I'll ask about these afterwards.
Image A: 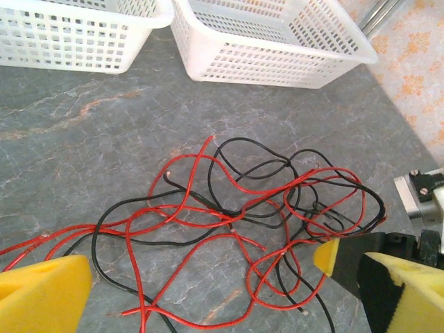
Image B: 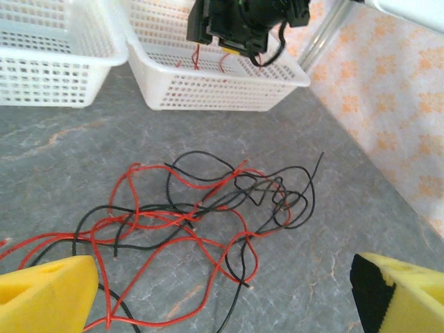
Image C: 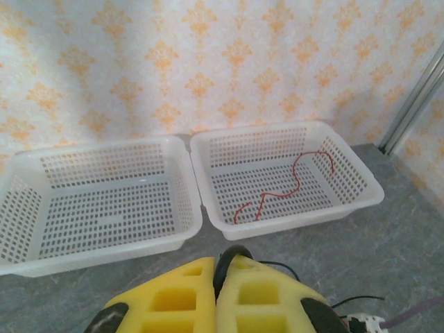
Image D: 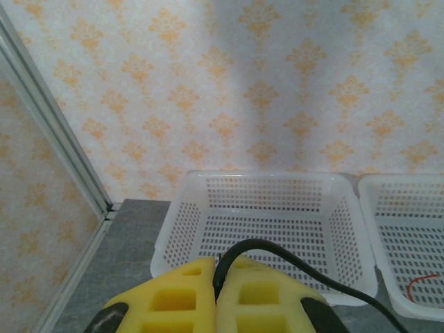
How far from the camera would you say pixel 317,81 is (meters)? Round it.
0.44

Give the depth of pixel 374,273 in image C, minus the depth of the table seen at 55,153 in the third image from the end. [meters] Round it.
0.18

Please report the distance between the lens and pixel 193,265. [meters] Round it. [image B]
0.32

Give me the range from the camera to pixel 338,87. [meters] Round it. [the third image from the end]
0.78

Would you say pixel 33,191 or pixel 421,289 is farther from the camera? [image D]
pixel 33,191

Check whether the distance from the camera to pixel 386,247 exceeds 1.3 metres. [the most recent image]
no

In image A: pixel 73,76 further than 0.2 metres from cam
yes

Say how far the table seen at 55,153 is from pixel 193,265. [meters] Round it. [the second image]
0.22

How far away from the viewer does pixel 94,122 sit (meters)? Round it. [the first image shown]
0.31

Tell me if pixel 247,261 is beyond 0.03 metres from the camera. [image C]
yes

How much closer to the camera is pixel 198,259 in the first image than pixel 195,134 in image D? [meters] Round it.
0.28

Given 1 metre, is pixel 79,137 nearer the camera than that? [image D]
yes

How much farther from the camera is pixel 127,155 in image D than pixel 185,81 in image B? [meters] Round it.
0.22

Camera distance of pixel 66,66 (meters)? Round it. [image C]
0.46

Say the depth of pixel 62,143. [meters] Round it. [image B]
0.35

